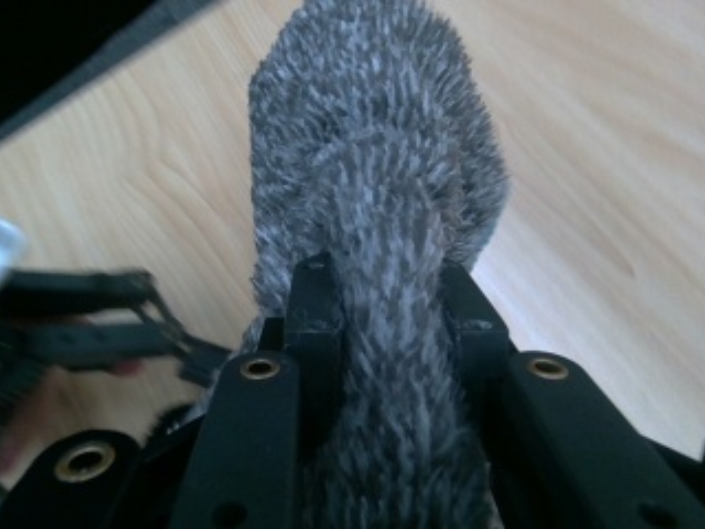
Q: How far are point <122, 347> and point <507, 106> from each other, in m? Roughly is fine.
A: 0.23 m
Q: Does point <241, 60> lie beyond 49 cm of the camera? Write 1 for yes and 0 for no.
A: 0
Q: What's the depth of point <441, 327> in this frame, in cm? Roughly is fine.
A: 8 cm
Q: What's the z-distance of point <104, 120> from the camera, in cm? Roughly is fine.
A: 32 cm
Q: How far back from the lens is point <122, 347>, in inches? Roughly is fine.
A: 7 in
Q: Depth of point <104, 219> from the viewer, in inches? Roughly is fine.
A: 11 in
